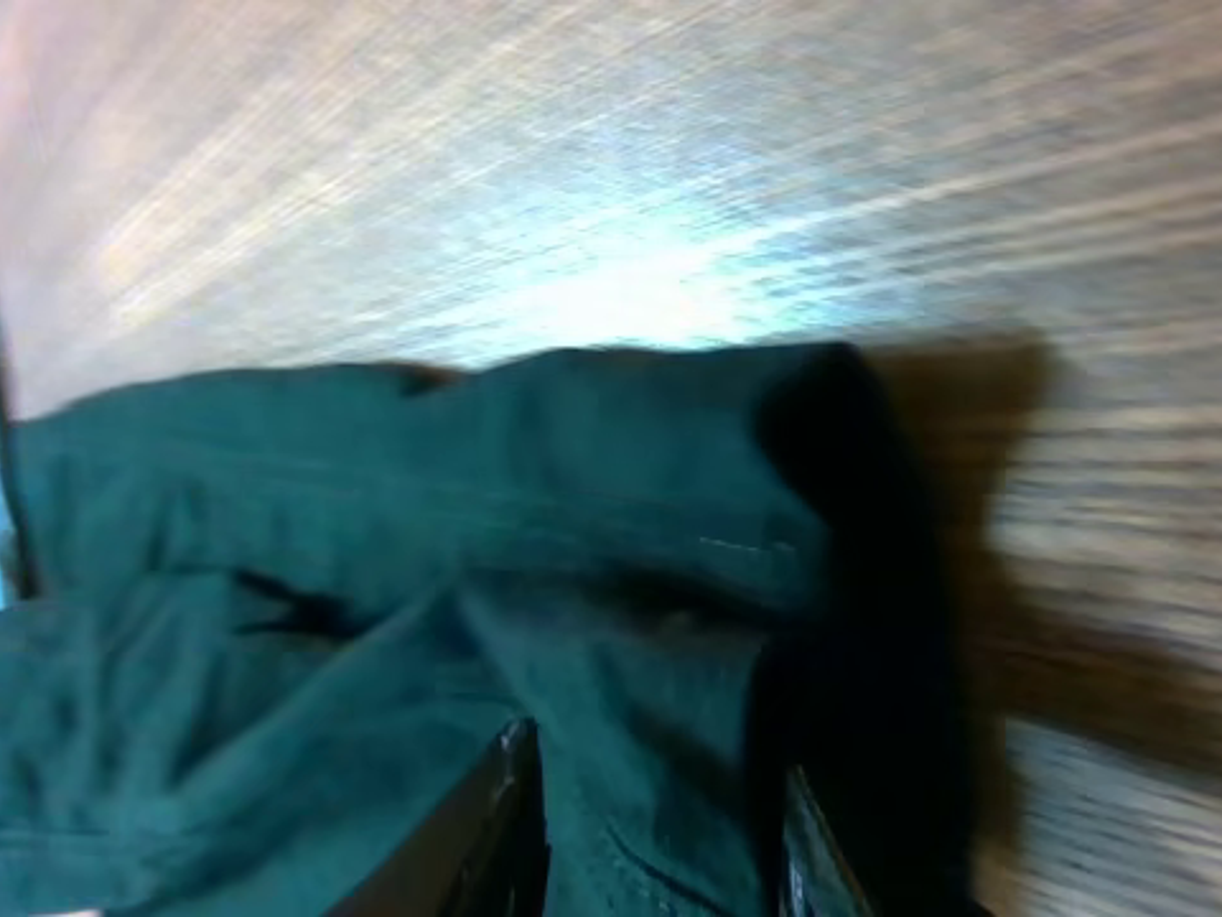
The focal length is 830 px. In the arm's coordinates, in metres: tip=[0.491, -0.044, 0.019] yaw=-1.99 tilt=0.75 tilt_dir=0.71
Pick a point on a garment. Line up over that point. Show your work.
Garment: pixel (370, 559)
Where the gripper would land: (688, 748)
Gap right in the picture ≈ -0.116 m
Gap up in the picture ≈ -0.002 m
Picture right, in the arm's axes = (cos(yaw), sin(yaw)) = (cos(-1.99), sin(-1.99)) = (-0.407, -0.913)
Picture up, in the arm's axes = (-sin(yaw), cos(yaw)) = (0.913, -0.407)
Move = gap right × picture right + gap up × picture up = -0.116 × (-0.407, -0.913) + (-0.002) × (0.913, -0.407) = (0.045, 0.107) m
New position = tip + move = (0.491, -0.044) + (0.045, 0.107) = (0.536, 0.063) m
Distance to move = √(0.045² + 0.107²) = 0.116 m
Lined up already (within 0.02 m)? 0.116 ≥ 0.02, so no
